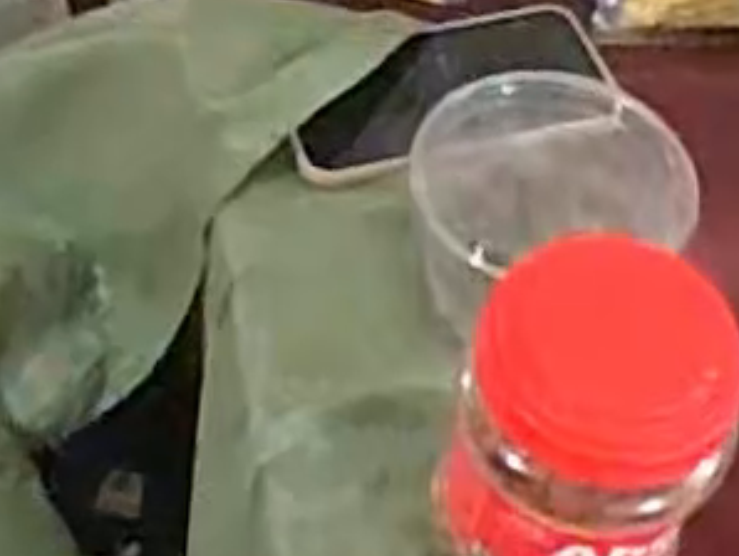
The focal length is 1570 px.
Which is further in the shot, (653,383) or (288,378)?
(288,378)

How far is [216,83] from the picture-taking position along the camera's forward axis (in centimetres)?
69.3

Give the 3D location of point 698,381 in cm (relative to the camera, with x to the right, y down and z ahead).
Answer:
(10.6, 3.3, 51.3)

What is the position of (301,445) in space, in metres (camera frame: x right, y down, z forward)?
(-0.027, 0.065, 0.617)

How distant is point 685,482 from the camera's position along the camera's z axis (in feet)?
1.708

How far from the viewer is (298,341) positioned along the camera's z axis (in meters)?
0.645

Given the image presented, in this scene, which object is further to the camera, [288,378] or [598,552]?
[288,378]

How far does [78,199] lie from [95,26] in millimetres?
86

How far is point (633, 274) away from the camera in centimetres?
52.3

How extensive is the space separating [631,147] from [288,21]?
16.9 centimetres

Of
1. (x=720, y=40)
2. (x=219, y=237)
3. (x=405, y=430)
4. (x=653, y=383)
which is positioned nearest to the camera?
(x=653, y=383)

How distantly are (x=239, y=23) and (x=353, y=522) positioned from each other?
9.72 inches

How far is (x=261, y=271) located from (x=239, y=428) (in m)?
0.069

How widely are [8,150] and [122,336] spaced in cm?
11.2

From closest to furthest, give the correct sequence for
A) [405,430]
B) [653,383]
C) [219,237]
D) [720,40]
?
[653,383] < [405,430] < [219,237] < [720,40]

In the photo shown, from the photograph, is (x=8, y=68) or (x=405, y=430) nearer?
(x=405, y=430)

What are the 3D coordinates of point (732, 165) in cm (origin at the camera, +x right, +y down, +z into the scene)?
(17.0, -5.3, 74.0)

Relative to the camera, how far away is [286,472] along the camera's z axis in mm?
615

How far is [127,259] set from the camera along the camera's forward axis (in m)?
0.775

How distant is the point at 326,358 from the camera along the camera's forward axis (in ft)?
2.093

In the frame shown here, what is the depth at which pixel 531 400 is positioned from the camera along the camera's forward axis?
1.672 feet

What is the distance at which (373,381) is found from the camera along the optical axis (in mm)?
629

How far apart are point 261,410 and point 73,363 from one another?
17.8 cm
